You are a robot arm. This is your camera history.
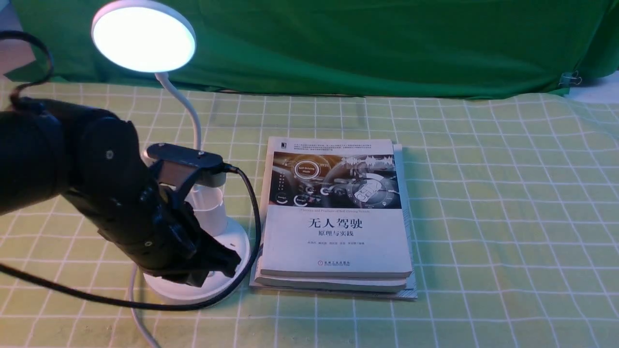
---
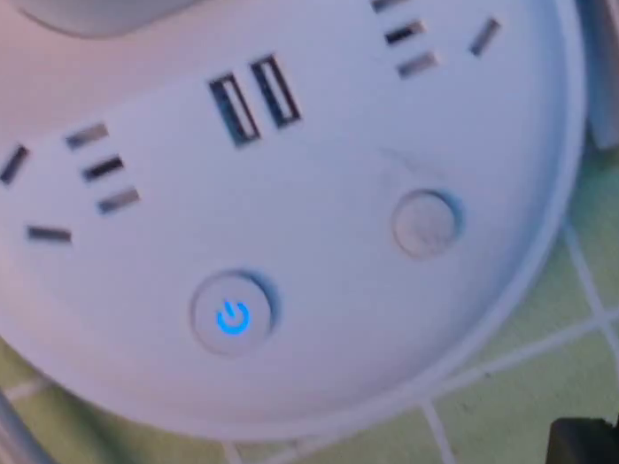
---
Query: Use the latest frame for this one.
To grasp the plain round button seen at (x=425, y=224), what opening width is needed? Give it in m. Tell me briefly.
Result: 0.013 m
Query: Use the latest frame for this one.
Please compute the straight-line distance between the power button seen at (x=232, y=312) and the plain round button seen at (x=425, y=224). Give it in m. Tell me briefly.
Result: It's about 0.042 m.
